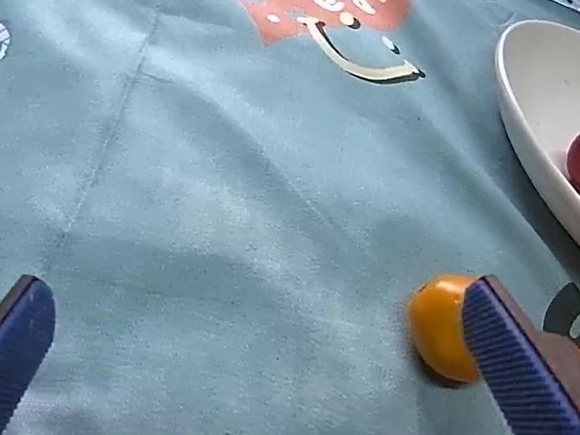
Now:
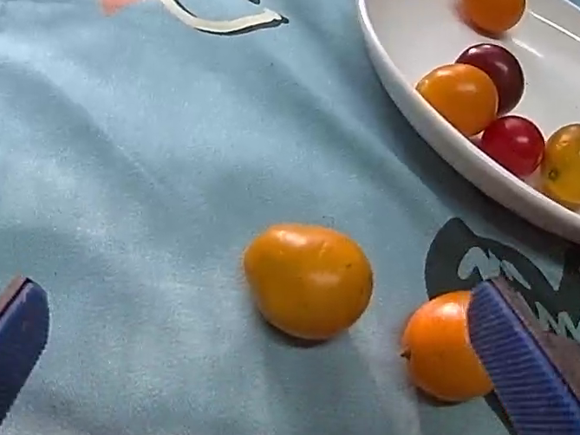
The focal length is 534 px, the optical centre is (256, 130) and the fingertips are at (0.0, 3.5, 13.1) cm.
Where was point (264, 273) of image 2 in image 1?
[438, 319]
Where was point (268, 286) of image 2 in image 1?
[439, 331]
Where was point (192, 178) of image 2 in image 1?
[358, 221]
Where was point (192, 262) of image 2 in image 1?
[358, 302]
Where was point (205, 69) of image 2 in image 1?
[357, 114]
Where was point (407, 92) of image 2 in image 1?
[543, 161]
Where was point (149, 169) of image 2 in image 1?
[320, 208]
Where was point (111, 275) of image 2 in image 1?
[286, 309]
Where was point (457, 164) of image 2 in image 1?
out of view
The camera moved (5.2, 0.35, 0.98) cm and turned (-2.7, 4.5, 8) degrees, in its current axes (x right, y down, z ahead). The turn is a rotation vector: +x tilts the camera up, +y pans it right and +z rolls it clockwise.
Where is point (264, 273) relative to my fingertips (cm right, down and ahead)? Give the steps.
In image 1: (438, 319)
Lens distortion: too large to triangulate
Estimated depth ≈ 15.9 cm
Right of the camera ≈ 0.3 cm
Down from the camera ≈ 4.4 cm
From the fingertips = (right, down, depth) − fingertips = (0.3, 4.4, 15.9) − (0.0, 3.5, 13.1) = (0.3, 0.9, 2.8) cm
Between the fingers? no
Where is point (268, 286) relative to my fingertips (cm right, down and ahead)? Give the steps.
In image 1: (439, 331)
Lens distortion: too large to triangulate
Estimated depth ≈ 15.8 cm
Right of the camera ≈ 0.4 cm
Down from the camera ≈ 4.8 cm
From the fingertips = (right, down, depth) − fingertips = (0.4, 4.8, 15.8) − (0.0, 3.5, 13.1) = (0.4, 1.3, 2.7) cm
Between the fingers? no
